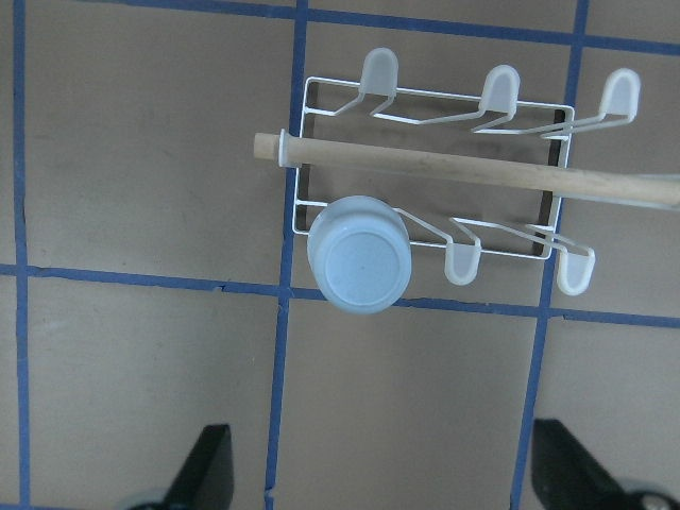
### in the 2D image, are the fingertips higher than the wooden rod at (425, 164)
no

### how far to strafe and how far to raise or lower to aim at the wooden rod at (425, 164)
3.2cm right; 9.4cm up

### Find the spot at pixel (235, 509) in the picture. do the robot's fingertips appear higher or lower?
higher

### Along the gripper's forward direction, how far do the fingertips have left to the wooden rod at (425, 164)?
~11.3cm

